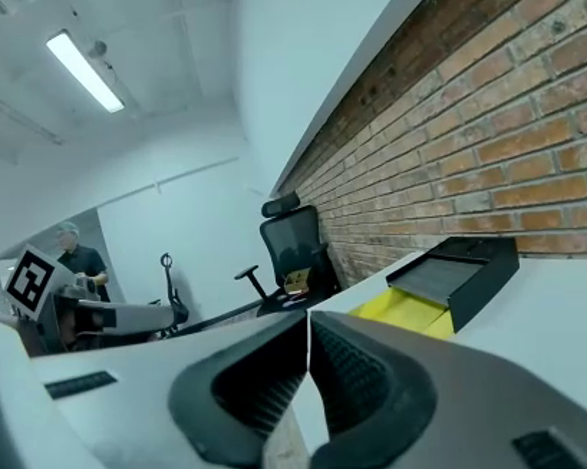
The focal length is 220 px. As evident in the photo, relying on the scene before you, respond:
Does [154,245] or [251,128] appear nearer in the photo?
[251,128]

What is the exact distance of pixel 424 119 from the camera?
0.503 meters

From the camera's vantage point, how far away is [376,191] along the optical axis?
0.872m

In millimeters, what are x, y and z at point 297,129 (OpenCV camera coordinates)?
(17, -561, 1078)

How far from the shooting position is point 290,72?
876 millimetres

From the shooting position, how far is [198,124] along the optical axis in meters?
2.813

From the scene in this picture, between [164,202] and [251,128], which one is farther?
[164,202]

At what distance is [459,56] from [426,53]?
0.102 meters

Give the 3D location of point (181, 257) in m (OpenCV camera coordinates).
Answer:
(-1.501, 0.334, 2.811)

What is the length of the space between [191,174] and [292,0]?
264.5cm

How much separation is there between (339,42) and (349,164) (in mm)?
578

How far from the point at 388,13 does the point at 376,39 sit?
0.099 m

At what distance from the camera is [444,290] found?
36.4cm

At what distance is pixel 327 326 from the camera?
0.319 ft

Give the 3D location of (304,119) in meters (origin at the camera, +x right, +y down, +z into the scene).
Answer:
(0.049, -0.546, 0.943)

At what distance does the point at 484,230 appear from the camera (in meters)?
0.460

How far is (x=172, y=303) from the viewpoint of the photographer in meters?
2.509

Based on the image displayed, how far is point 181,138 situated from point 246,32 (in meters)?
2.000

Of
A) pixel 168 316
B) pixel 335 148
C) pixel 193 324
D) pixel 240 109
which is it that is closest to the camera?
pixel 168 316

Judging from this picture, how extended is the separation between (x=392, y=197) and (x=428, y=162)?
24.3cm

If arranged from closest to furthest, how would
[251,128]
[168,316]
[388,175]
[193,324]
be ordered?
[168,316]
[388,175]
[251,128]
[193,324]

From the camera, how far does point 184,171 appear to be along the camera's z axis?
9.189 feet

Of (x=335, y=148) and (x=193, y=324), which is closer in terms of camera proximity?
(x=335, y=148)
